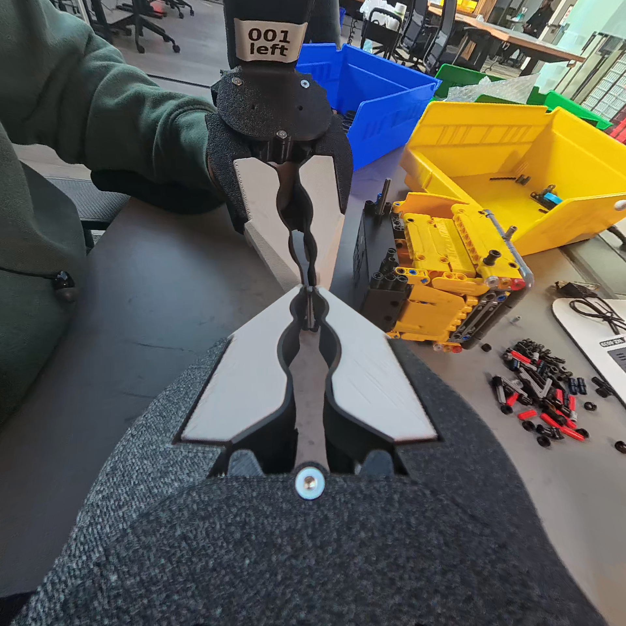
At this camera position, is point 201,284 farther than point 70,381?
Yes

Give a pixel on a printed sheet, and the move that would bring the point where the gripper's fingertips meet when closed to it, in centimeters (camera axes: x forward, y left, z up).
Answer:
(589, 342), offset (12.3, -29.0, -4.5)

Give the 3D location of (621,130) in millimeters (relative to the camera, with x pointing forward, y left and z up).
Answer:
(3468, -4079, 2405)

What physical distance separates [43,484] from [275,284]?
0.198m

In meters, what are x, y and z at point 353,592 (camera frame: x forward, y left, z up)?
(0.039, -0.006, -0.042)

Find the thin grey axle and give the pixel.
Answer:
(309, 313)

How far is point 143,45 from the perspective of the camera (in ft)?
8.873

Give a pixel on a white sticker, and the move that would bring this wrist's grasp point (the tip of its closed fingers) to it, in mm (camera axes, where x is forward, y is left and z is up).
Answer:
(269, 40), offset (-1, 25, 142)

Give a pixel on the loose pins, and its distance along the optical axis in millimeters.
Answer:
(538,403), 223 millimeters

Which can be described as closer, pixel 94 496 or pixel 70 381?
pixel 94 496

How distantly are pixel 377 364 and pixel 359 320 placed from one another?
0.025 m

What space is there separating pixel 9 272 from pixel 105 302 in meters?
0.058

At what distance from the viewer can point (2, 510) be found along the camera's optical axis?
13.4 cm

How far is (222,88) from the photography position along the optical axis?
0.161 metres

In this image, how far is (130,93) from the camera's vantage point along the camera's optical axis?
24.7 centimetres

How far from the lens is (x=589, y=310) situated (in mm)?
307

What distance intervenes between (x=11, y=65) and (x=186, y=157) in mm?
142

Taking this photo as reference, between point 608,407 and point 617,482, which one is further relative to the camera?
point 608,407

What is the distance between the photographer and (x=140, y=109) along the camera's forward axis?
0.827 ft

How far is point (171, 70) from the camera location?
7.942 ft

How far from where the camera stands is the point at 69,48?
0.778 ft
